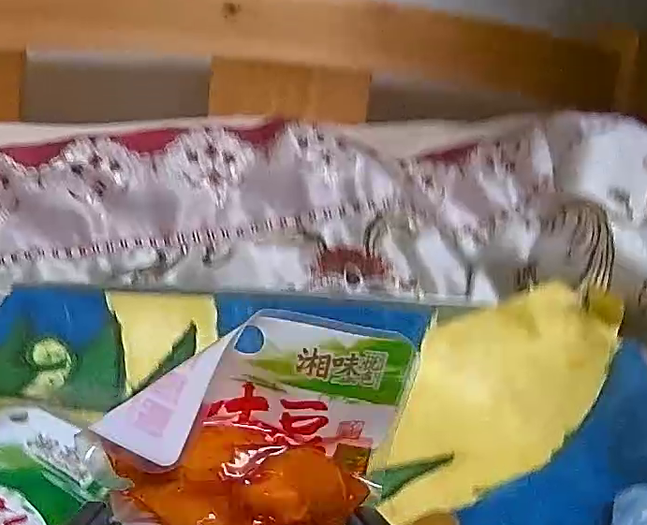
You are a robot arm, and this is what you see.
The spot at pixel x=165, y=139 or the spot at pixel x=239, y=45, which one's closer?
The spot at pixel x=165, y=139
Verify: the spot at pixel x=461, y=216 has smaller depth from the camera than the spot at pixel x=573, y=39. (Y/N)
Y
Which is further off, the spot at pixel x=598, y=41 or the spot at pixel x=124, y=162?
The spot at pixel x=598, y=41
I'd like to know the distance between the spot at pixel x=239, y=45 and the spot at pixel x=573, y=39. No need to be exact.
Approx. 11 inches
